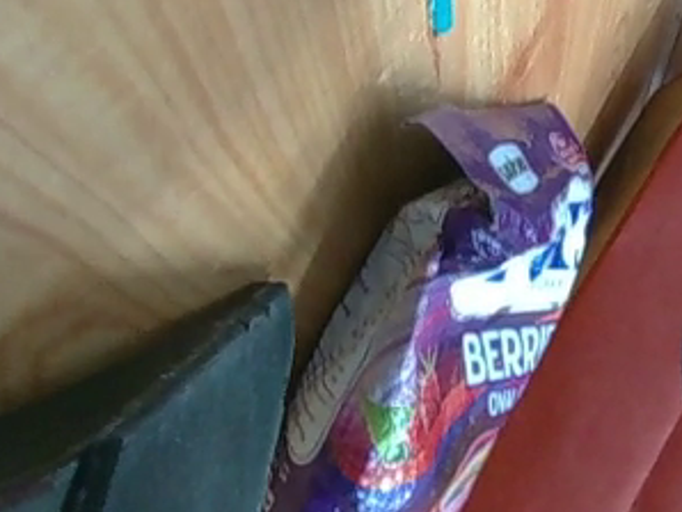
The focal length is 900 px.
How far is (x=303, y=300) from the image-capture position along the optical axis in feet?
0.561

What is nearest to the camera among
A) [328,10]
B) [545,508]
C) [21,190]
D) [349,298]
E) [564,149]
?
[21,190]

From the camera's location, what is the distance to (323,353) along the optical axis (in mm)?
177

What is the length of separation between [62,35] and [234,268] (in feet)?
0.196

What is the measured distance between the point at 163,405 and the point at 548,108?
0.148m

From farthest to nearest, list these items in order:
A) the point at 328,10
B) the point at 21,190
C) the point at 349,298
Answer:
the point at 349,298 > the point at 328,10 > the point at 21,190

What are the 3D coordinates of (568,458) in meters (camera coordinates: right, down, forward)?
(0.080, 0.071, 0.312)

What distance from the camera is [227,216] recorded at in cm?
12.9

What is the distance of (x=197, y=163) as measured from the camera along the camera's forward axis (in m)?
0.115

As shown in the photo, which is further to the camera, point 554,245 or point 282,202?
point 554,245

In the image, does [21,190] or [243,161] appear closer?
[21,190]

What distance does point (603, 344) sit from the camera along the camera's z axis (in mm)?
321

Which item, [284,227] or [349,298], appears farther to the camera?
[349,298]

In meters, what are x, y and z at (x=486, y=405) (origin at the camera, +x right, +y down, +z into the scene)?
(0.031, 0.032, 0.192)

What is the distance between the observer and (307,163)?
143 millimetres

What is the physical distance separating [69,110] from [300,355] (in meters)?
0.101

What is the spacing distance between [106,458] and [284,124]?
2.37 inches

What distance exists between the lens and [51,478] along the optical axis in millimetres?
75

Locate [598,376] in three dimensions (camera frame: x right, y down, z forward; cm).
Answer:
(9.3, 4.4, 31.9)

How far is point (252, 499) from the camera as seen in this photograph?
132 mm

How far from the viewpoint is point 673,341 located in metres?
0.322

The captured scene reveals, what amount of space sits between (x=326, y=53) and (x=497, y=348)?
88mm
